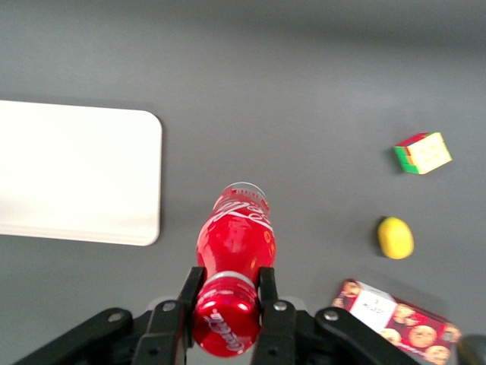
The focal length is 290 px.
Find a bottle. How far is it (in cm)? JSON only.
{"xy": [237, 239], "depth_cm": 16.0}
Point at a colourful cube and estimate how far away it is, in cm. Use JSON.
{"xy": [422, 152], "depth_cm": 51.1}
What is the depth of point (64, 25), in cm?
54.0
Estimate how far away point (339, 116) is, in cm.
55.7
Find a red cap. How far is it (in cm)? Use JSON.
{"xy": [226, 312], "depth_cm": 11.0}
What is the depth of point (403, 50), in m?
0.538
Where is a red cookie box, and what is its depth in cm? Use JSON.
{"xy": [418, 331], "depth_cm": 57.3}
